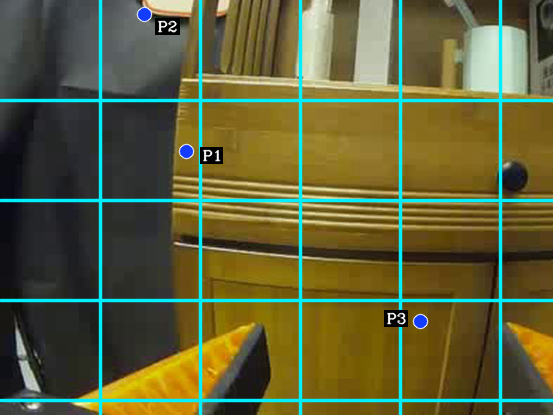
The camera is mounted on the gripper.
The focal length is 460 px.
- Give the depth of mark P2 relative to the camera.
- 81.6 cm.
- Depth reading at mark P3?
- 36.3 cm.
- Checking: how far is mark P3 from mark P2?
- 81.2 cm.
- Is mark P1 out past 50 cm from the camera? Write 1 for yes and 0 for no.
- 0
